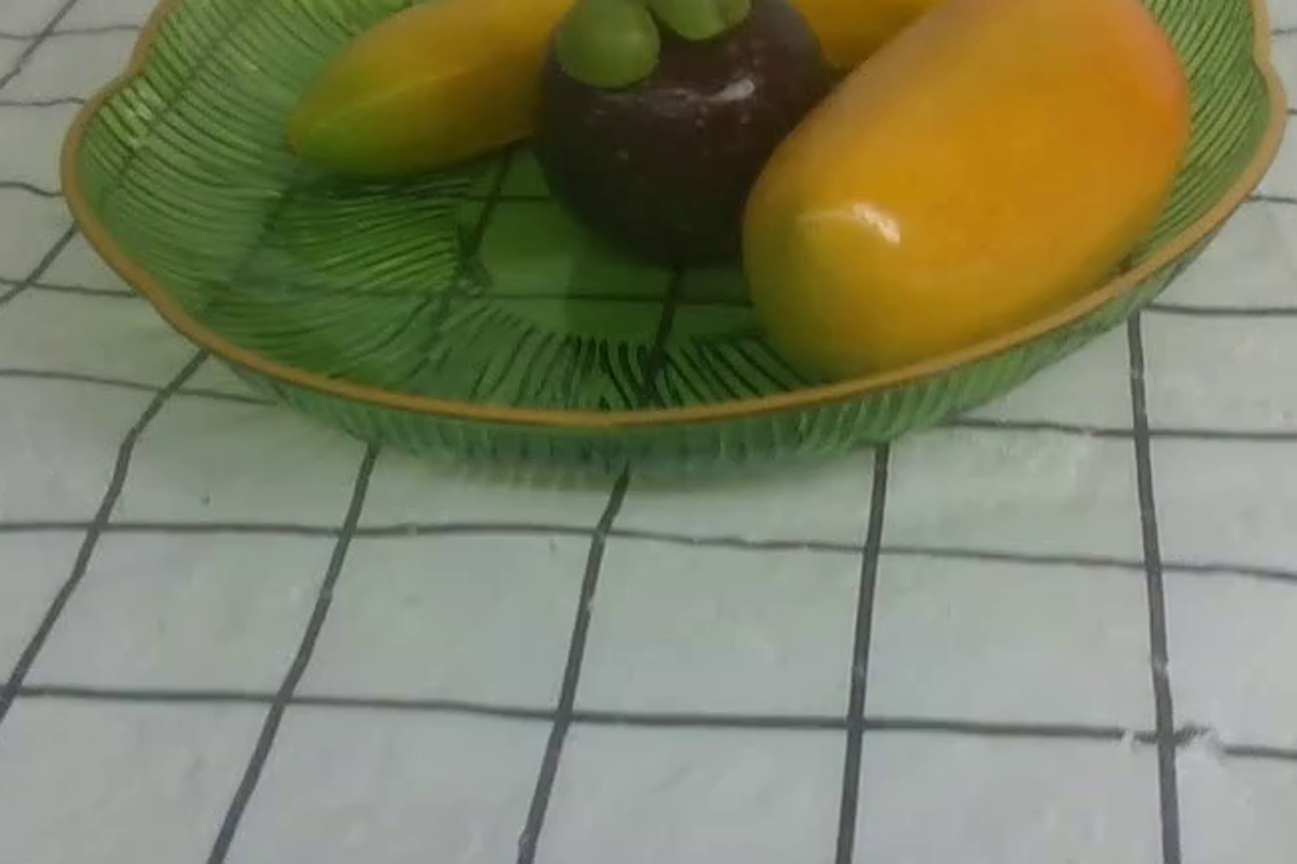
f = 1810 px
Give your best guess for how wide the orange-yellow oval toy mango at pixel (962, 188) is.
roughly 5.8 cm
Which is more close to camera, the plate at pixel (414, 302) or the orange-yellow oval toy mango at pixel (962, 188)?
The orange-yellow oval toy mango, it seems.
